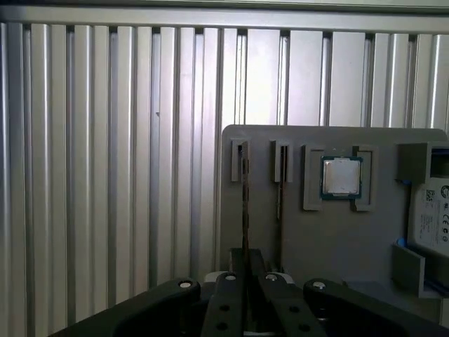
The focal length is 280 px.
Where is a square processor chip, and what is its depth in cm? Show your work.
Location: (340, 171)
Endpoints: (341, 198), (342, 156)
Size in pixels = √((342 − 341)² + (198 − 156)²) = 42 px
Real size ≈ 3.7 cm
Distance from the camera = focal length × real size / size in pixels = 280 × 3.7 / 42 = 24.7 cm
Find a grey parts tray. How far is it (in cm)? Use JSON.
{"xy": [335, 240], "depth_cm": 25.5}
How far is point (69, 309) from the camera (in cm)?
26.5
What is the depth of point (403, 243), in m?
0.25
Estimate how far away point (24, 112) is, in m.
0.26
